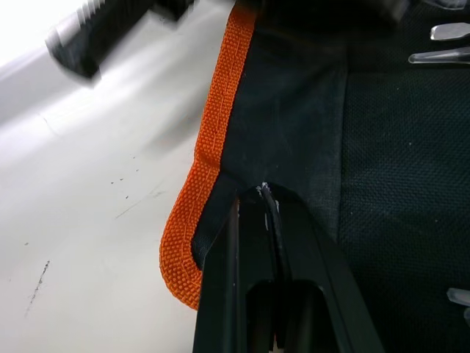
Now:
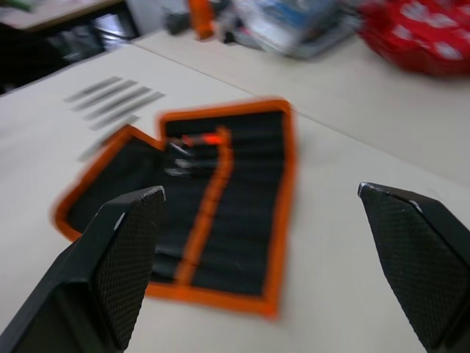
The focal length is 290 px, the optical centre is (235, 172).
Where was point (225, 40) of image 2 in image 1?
out of view
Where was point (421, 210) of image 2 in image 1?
on the gripper
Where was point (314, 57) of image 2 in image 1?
out of view
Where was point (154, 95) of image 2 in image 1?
out of view
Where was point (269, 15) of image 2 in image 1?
out of view
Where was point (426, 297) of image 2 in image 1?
on the gripper
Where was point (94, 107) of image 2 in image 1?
out of view
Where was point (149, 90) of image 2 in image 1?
out of view
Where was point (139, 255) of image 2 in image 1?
on the gripper
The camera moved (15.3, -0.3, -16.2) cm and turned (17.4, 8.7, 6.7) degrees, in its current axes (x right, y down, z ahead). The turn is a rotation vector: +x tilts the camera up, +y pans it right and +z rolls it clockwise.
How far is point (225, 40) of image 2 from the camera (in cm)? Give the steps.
In image 1: out of view, so can't triangulate
Depth ≈ 55.5 cm
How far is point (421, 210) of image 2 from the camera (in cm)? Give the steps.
In image 1: it moves with the camera, so can't triangulate
Depth ≈ 6.9 cm
